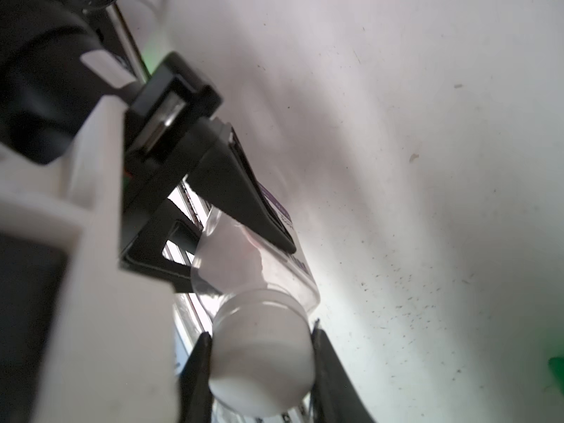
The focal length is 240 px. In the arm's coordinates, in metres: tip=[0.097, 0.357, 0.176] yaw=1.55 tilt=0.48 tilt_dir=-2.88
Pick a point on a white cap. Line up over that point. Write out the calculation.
White cap: pixel (262, 370)
Going straight down, the gripper lands at: (264, 344)
Gap right in the image ~ 0.002 m
Gap up in the image ~ -0.001 m
Image right, in the arm's axes = (cos(yaw), sin(yaw)) = (cos(1.55), sin(1.55)) = (0.021, 1.000)
Image up, in the arm's axes = (-sin(yaw), cos(yaw)) = (-1.000, 0.021)
Move = gap right * image right + gap up * image up = 0.002 * (0.021, 1.000) + (-0.001) * (-1.000, 0.021) = (0.001, 0.002) m
Goal = tip + move = (0.097, 0.357) + (0.001, 0.002) = (0.098, 0.359) m
Distance to move = sqrt(0.001**2 + 0.002**2) = 0.002 m
Lined up to begin with (within 0.02 m)? 0.002 < 0.02, so yes
